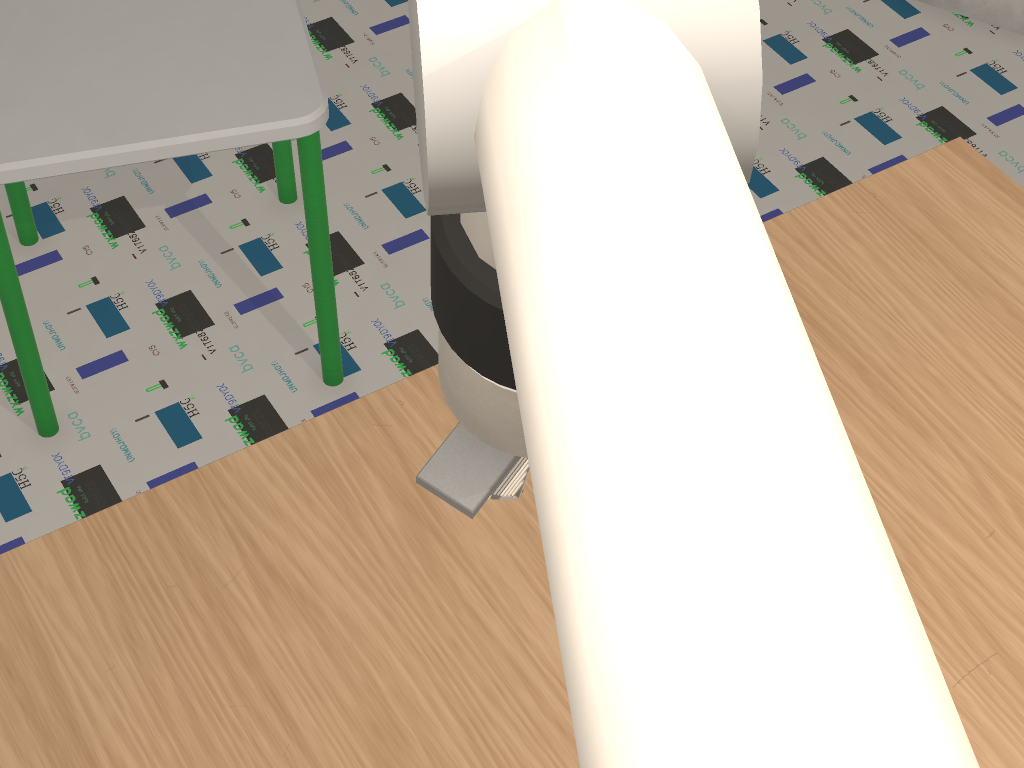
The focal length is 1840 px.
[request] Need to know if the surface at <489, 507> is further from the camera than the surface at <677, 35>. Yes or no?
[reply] Yes.
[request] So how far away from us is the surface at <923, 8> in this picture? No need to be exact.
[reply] 306 cm.
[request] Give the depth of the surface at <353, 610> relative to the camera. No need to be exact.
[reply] 108 cm.
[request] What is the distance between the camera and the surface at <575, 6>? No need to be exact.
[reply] 43 cm.
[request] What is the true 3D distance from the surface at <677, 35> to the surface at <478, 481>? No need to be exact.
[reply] 21 cm.
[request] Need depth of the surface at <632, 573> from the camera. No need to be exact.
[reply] 28 cm.
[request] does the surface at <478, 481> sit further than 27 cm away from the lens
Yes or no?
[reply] Yes.
